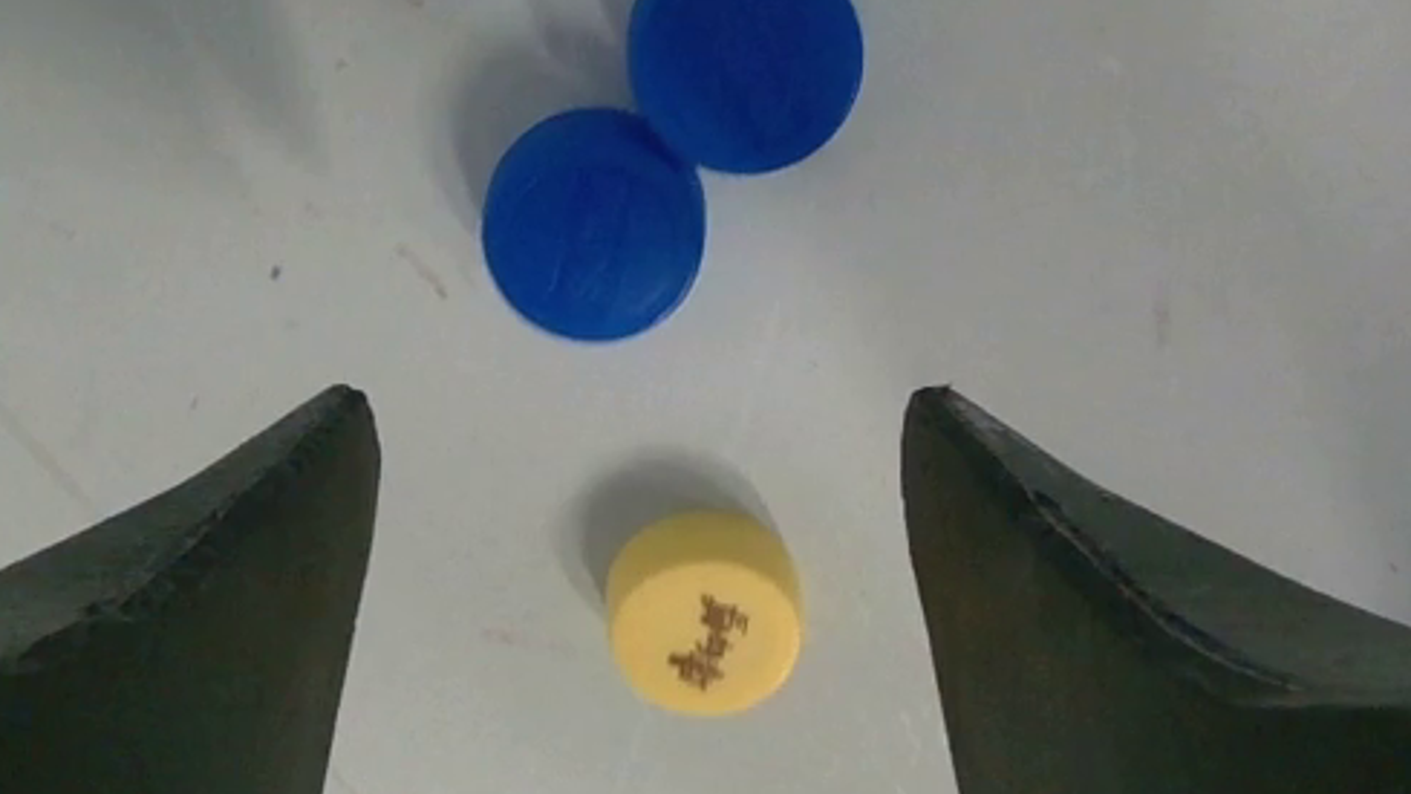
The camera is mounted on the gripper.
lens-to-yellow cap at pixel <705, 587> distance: 18.2 centimetres
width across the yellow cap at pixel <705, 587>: 2.8 centimetres
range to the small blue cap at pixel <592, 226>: 16.6 centimetres
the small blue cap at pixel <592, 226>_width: 3.0 centimetres
